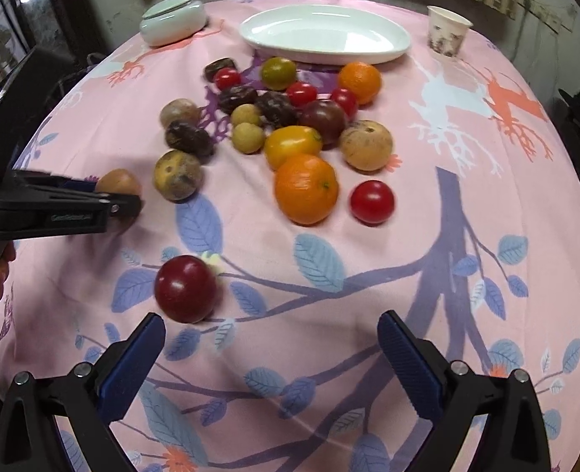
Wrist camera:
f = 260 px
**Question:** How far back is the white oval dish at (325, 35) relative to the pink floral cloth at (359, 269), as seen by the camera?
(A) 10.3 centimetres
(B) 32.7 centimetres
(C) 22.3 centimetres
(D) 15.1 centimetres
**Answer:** D

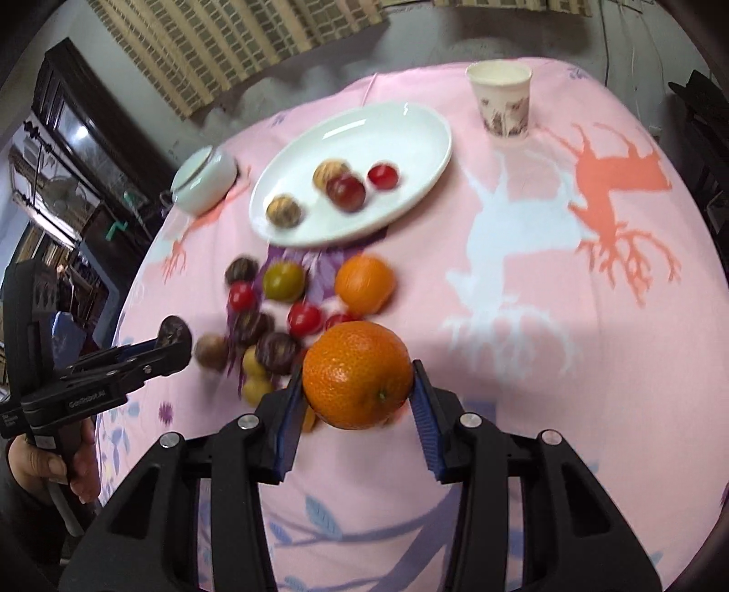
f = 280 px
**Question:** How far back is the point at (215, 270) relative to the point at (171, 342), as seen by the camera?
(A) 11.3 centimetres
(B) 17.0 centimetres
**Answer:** B

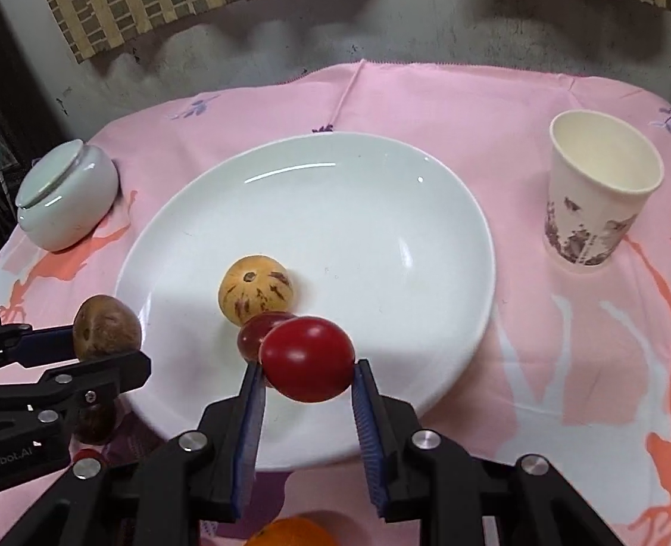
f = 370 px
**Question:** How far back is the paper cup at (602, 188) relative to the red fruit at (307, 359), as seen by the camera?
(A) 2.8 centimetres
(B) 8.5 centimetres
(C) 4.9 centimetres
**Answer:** A

